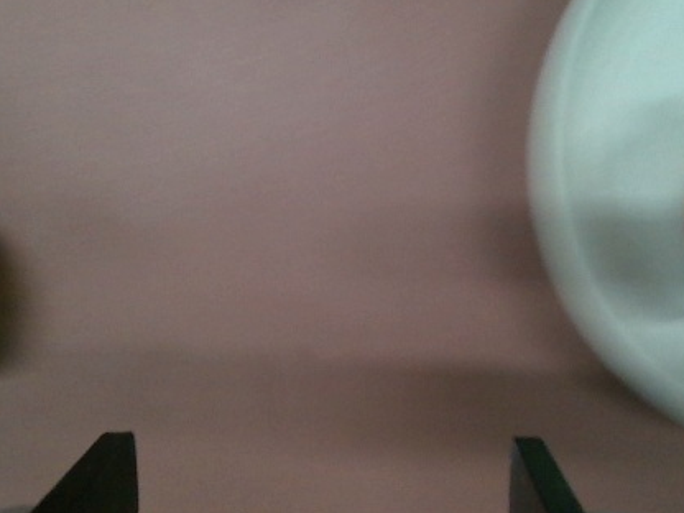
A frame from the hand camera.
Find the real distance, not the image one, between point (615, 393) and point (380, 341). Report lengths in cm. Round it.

about 10 centimetres

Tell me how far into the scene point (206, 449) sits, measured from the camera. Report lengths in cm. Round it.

about 30 centimetres

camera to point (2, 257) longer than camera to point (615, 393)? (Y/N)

Y

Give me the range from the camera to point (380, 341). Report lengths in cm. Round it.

about 28 centimetres

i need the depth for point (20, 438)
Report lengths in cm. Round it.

about 32 centimetres

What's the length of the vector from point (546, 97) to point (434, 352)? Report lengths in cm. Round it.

about 11 centimetres

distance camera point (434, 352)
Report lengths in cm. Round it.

about 27 centimetres

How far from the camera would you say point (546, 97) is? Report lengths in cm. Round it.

about 24 centimetres

